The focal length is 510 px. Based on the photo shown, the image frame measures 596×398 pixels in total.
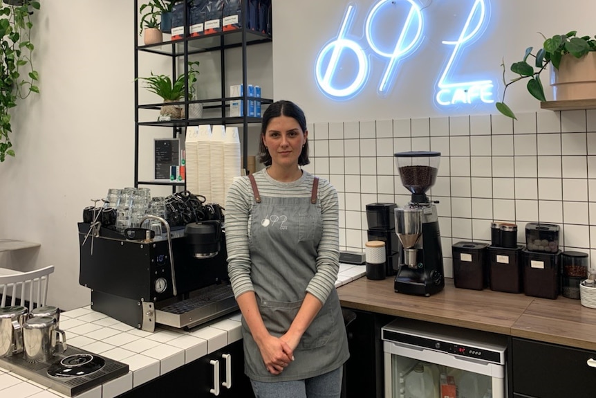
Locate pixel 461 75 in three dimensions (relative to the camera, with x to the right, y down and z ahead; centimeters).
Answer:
(81, -61, 251)

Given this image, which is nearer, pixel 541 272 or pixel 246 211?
pixel 246 211

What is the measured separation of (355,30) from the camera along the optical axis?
2.81m

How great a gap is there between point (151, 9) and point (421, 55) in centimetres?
207

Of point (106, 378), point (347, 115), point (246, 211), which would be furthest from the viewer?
point (347, 115)

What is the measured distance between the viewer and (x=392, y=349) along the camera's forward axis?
2107 mm

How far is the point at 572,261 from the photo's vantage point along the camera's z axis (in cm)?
214

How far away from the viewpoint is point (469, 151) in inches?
98.7

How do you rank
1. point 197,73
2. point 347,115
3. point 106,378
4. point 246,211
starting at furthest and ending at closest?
point 197,73
point 347,115
point 246,211
point 106,378

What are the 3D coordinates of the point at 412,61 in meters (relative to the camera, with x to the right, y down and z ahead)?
(0.60, -0.72, 2.65)

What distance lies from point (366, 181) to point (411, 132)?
38 centimetres

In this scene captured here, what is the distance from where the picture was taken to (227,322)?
189cm

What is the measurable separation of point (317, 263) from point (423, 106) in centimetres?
127

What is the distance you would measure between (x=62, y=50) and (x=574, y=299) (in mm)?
4287

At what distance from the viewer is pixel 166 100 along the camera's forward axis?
3447mm

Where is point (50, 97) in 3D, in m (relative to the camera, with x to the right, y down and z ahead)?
(-2.21, -0.91, 4.52)

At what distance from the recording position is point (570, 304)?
2.07 m

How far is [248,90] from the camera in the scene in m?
3.19

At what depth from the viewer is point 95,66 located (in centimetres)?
416

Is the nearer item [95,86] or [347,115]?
[347,115]

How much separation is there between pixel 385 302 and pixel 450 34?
138 centimetres

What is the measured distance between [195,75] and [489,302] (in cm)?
248

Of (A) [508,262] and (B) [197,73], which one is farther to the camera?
(B) [197,73]
